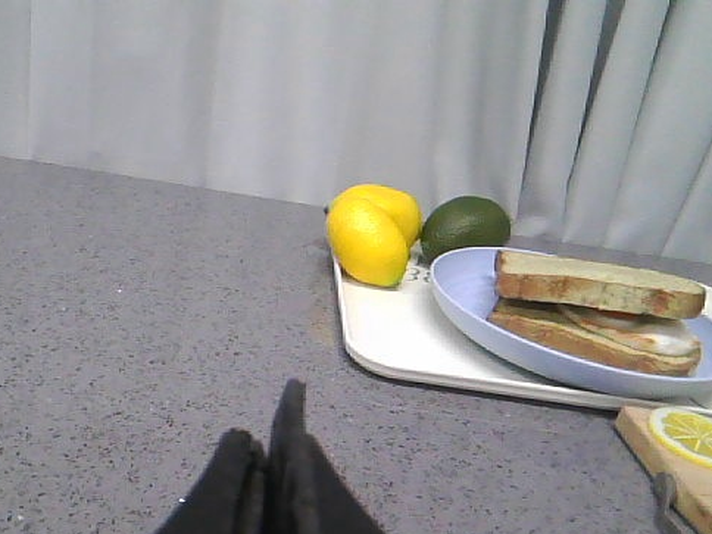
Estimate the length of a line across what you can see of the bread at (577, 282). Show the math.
True span ≈ 13.7 cm
Opposite edges: (496, 272), (705, 298)
Span in the image = √((705 − 496)² + (298 − 272)²) = 211 px
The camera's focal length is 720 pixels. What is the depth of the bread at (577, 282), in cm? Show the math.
Distance = focal length × true span ÷ span in the image = 720 × 13.7 ÷ 211 = 46.7 cm
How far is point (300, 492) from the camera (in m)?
0.093
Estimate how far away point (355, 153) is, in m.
0.754
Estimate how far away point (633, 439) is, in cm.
43.6
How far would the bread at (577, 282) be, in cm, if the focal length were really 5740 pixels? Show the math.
Distance = focal length × true span ÷ span in the image = 5740 × 13.7 ÷ 211 = 372.7 cm
